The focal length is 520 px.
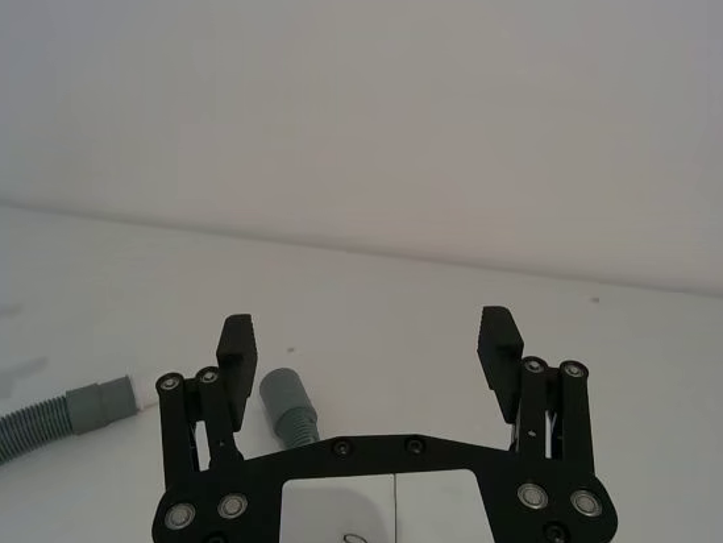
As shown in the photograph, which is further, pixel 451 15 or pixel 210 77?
pixel 210 77

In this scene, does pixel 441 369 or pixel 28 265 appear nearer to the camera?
pixel 441 369

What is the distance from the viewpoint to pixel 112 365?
1.122 feet

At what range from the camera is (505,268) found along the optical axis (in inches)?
18.45

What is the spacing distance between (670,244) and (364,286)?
25.5cm

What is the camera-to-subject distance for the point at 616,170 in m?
0.401

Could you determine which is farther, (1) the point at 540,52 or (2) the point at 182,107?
(2) the point at 182,107

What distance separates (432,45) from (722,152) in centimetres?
22.6

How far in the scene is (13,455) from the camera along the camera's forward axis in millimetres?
281

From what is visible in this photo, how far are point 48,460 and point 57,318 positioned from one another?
0.424 ft

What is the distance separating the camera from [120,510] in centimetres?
26.2

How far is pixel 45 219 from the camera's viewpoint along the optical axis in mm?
503

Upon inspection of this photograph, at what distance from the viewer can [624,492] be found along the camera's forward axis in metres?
0.290

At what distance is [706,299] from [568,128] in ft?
0.660

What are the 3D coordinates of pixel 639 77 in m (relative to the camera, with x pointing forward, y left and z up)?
(0.359, -0.192, 0.134)

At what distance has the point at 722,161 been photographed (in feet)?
1.261

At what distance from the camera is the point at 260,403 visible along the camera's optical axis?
32.6cm

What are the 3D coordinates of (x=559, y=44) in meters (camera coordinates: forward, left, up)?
(0.355, -0.135, 0.156)

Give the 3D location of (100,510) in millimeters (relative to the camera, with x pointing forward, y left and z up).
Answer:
(261, 135, -124)

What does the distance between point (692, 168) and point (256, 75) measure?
0.341m

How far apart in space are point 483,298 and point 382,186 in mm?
127
